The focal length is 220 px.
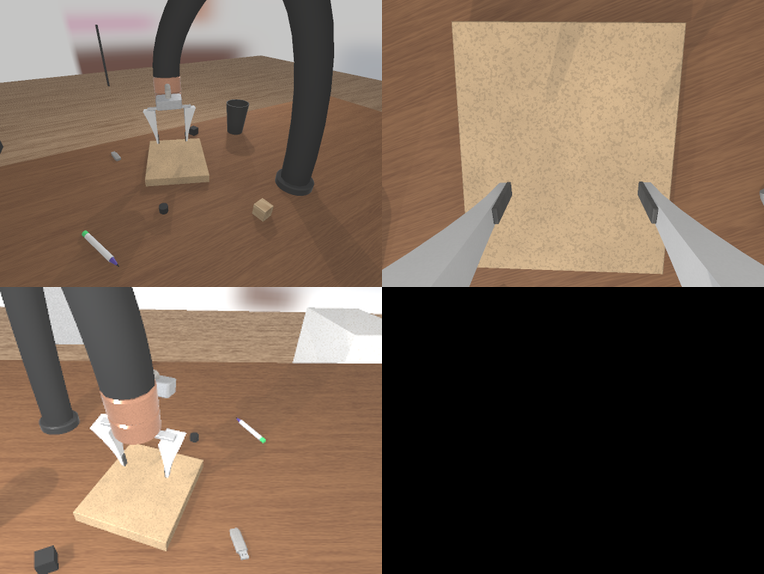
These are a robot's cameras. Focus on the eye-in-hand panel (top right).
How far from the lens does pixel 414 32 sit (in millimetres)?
182

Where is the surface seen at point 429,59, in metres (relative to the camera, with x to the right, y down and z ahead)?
(-0.119, -0.070, 0.185)

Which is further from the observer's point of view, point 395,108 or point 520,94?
point 395,108

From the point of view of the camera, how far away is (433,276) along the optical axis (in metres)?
0.064

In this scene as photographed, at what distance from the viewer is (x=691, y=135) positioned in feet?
0.619

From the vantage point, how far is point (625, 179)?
0.173m

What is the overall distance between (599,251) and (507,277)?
0.333 feet

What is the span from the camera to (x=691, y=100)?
18.4cm

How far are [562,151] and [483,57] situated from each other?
8.9cm

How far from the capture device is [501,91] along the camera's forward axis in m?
0.164

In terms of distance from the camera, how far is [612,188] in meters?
0.174

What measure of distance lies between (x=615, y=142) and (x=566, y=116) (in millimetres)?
42

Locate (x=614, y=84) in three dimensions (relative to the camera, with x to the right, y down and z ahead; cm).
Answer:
(3.0, -4.3, 16.1)

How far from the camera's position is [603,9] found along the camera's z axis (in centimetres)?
17.4

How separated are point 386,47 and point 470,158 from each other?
4.64 inches

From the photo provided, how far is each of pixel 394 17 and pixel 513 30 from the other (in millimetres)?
107

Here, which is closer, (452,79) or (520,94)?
(520,94)

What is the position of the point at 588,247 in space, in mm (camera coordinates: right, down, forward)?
(13, 86, 184)

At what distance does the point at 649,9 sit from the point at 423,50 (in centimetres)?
18.5

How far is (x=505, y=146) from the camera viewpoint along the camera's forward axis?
17.2 cm
